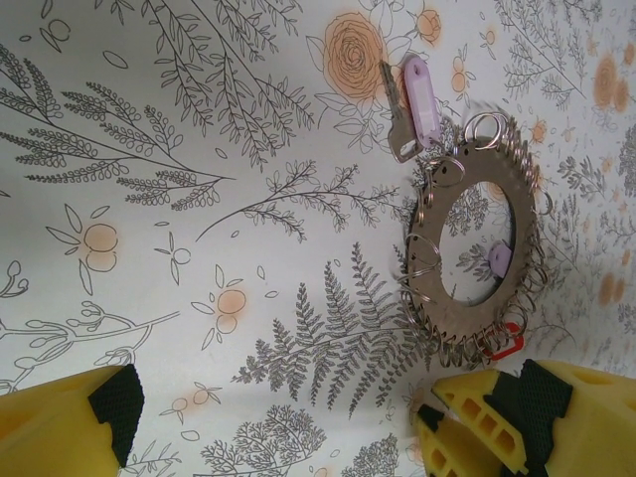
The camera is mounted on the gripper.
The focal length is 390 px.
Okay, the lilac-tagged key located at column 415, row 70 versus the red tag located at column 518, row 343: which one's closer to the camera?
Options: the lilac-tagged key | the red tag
the lilac-tagged key
